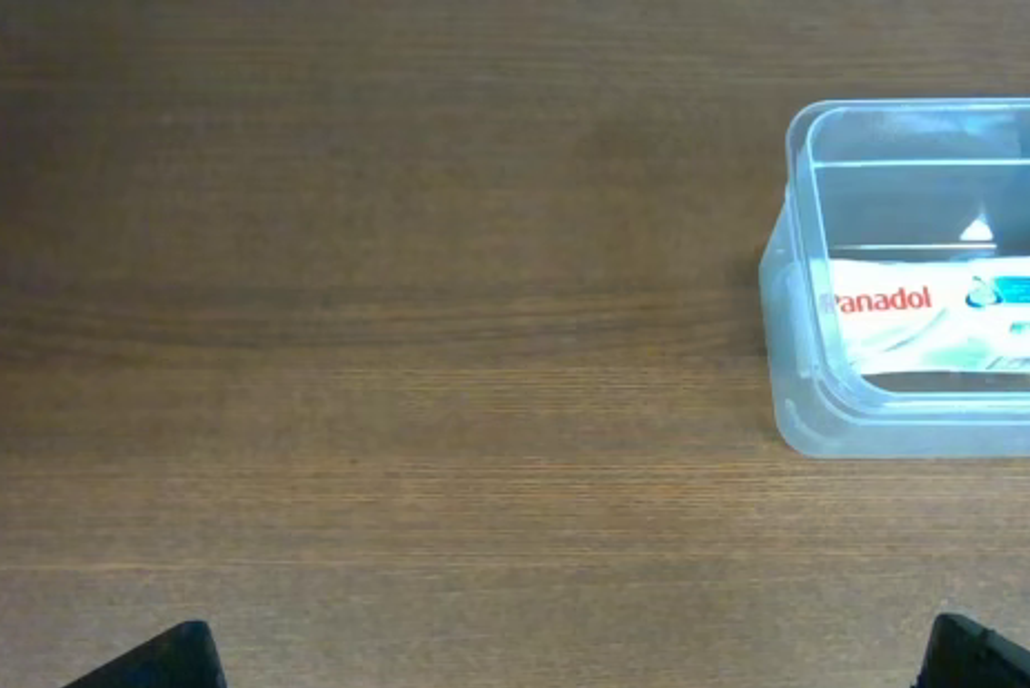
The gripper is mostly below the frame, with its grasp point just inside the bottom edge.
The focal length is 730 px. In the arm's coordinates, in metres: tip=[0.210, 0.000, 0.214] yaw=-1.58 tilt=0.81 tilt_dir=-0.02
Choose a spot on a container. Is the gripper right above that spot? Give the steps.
Container: pixel (935, 181)
Going straight down, the gripper lands at: (567, 668)
Offset right in the image ≈ 0.166 m
Offset up in the image ≈ 0.209 m
Image right, in the arm's axes = (cos(yaw), sin(yaw)) = (cos(-1.58), sin(-1.58)) = (-0.009, -1.000)
Image up, in the arm's axes = (-sin(yaw), cos(yaw)) = (1.000, -0.009)
Move = offset right * image right + offset up * image up = 0.166 * (-0.009, -1.000) + 0.209 * (1.000, -0.009) = (0.208, -0.168) m
New position = tip + move = (0.210, 0.000) + (0.208, -0.168) = (0.418, -0.168) m
Distance to move = sqrt(0.208^2 + (-0.168)^2) = 0.267 m
Lined up (within 0.02 m)? 0.267 >= 0.02, so no
